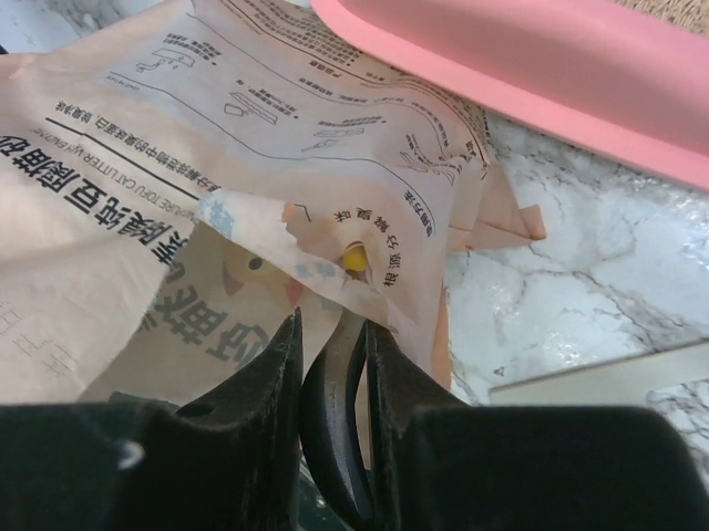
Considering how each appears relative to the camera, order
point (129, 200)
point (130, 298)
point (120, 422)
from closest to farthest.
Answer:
point (120, 422) → point (130, 298) → point (129, 200)

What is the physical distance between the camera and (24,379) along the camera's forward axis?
12.1cm

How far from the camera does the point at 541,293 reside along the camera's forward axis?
291mm

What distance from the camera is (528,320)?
298 mm

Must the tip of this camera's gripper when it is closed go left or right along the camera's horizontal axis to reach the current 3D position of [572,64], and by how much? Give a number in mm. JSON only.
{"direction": "right", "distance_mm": 78}

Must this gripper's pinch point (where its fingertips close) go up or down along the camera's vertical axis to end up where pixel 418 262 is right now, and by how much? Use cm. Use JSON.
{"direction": "up", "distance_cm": 2.1}

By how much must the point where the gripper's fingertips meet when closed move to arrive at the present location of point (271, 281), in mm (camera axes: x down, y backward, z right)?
(-14, -26, -28)

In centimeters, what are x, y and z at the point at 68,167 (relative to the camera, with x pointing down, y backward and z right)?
(-3.8, -16.3, -10.9)

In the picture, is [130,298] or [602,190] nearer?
[130,298]

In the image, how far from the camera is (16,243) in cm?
14.8

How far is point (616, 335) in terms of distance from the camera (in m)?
0.278

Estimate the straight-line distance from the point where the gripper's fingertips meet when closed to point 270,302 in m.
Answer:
0.041

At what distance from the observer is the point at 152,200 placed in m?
0.158

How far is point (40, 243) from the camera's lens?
0.489 feet

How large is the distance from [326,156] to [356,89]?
0.058 meters

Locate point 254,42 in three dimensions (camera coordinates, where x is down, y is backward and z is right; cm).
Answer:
(-10.9, -20.9, -5.0)

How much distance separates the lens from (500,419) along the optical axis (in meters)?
0.033

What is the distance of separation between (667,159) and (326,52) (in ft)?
0.530

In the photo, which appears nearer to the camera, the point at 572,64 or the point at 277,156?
the point at 572,64

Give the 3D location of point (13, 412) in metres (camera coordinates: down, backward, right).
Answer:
(0.011, -0.034, -0.027)

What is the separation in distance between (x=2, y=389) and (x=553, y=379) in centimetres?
29.5

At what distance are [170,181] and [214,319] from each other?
0.181 ft

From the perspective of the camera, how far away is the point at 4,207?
0.152 m

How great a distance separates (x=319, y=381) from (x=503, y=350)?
0.227 meters

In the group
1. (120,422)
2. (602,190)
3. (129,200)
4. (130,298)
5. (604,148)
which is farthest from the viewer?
(602,190)

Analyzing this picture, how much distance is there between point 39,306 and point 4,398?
27 millimetres

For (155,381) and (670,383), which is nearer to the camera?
(155,381)
